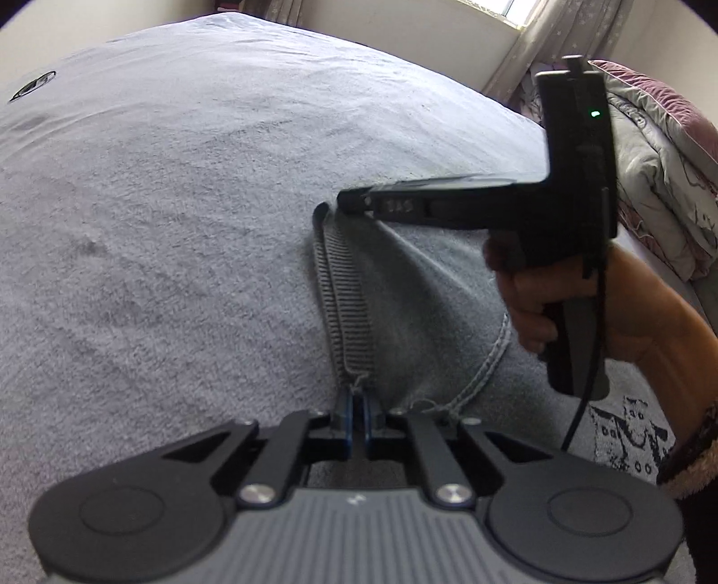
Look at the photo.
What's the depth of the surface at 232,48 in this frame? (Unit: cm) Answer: 54.8 centimetres
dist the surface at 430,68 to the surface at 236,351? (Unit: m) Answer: 2.406 metres
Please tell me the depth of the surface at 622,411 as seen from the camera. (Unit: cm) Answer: 22.4 centimetres
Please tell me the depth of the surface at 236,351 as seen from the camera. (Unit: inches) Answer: 6.3 inches
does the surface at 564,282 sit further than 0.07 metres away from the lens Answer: Yes
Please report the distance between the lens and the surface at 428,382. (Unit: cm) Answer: 17.6 centimetres
